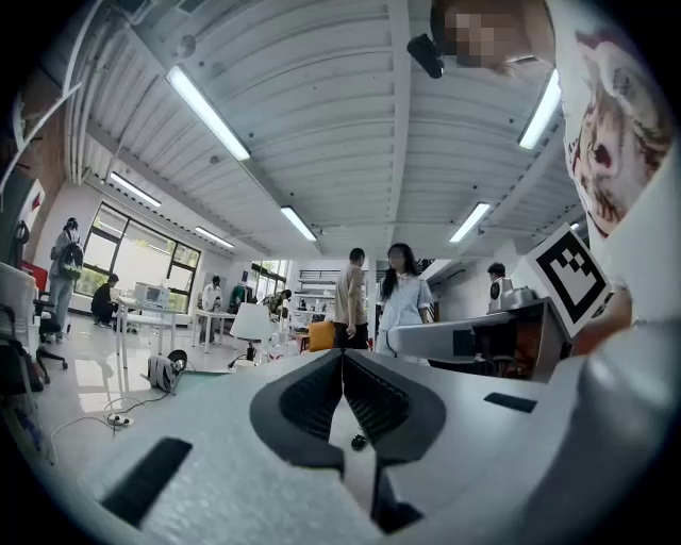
**Question:** Is the camera closer to the spot at <321, 282> than to the spot at <407, 270>?
**Answer:** Nope.

**Question:** Of the spot at <236, 227> and the spot at <294, 194>, which is a longer way from the camera? Answer in a sentence.
**Answer:** For the spot at <236, 227> versus the spot at <294, 194>, the deeper object is the spot at <236, 227>.

**Question:** Which is closest to the camera between the spot at <272, 252> and the spot at <219, 201>? Answer in a sentence.
**Answer:** Looking at the spot at <272, 252> and the spot at <219, 201>, what sits nearer the lens is the spot at <219, 201>.

